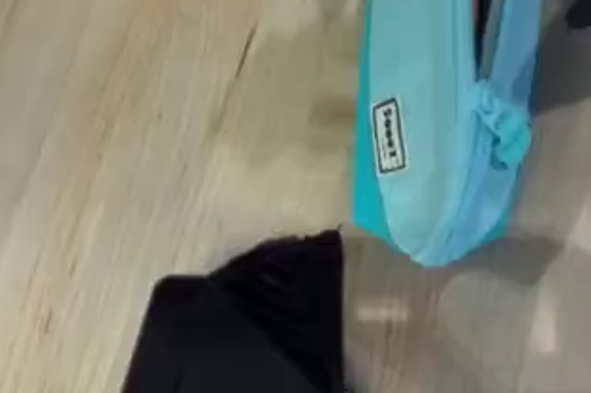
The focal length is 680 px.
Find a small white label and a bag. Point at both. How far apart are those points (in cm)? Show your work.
Small white label: pixel (384, 113), depth ≈ 31.1 cm
Bag: pixel (445, 94), depth ≈ 27.4 cm
Gap in the image plane ≈ 2.2 cm
Depth gap = 31.1 - 27.4 = 3.7 cm
Straight-line distance = √(gap in the image plane² + depth gap²) = √(2.2² + 3.7²) = 4.3 cm
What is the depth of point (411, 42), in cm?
29.2
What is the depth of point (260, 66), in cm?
37.2
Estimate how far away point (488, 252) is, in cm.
34.6
